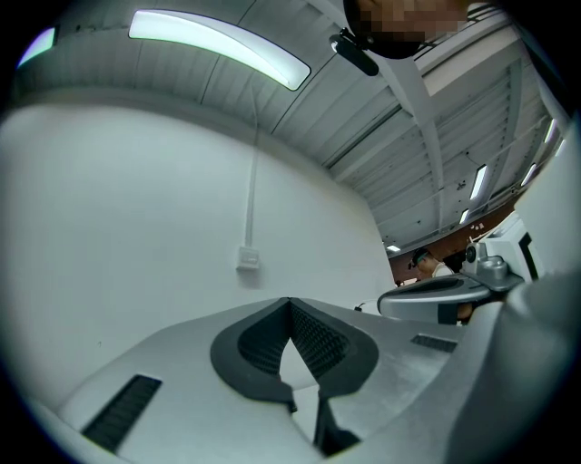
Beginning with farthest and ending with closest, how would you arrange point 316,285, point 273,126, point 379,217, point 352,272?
point 379,217, point 273,126, point 352,272, point 316,285

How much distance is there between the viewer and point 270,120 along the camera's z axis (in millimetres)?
1077

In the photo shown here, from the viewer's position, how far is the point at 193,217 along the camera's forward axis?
19.44 inches

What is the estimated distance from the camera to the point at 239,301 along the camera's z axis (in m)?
0.471

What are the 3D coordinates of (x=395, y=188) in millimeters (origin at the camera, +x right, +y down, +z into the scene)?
(1853, -778, 2007)

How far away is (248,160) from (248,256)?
650mm

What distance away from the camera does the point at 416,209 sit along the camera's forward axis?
242.6cm

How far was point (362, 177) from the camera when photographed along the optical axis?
1808mm

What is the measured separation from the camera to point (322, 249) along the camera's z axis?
35.19 inches

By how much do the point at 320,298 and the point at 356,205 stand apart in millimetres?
1453

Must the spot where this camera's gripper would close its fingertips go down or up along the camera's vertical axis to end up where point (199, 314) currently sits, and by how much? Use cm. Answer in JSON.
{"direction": "down", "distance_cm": 22.6}

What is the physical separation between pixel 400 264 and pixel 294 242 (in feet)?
20.642

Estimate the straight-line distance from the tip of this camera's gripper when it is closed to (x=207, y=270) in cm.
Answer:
47.0

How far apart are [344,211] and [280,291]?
1.109m

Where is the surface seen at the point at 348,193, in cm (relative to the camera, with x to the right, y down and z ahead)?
(78.2, -52.1, 172.6)

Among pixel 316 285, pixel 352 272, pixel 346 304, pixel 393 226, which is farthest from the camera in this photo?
pixel 393 226

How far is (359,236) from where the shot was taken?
1.360 metres

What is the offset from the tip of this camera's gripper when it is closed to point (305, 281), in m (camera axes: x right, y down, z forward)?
(0.074, 0.208, 0.587)

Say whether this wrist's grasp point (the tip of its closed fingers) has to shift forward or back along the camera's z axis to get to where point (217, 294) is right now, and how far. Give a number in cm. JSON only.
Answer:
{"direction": "forward", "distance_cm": 32.7}

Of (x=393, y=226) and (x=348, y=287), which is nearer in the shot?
(x=348, y=287)

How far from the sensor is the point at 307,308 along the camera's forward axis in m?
0.090

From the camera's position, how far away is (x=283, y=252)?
27.30 inches

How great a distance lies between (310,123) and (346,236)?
114.5cm

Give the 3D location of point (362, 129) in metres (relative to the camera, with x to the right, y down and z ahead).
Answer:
(0.776, -1.103, 1.160)

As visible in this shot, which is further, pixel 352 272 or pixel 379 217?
pixel 379 217

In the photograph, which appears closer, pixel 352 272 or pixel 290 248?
pixel 290 248

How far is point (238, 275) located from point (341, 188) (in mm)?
1597
